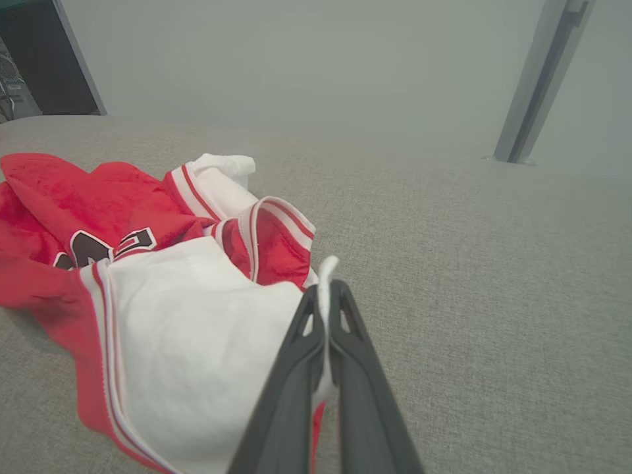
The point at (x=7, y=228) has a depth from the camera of 23.7 cm.
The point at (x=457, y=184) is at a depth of 32.9 cm.
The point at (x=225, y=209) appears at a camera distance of 23.6 cm.
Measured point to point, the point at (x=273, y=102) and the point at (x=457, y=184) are 51.2 cm apart.
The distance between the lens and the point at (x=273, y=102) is 71.4 cm.
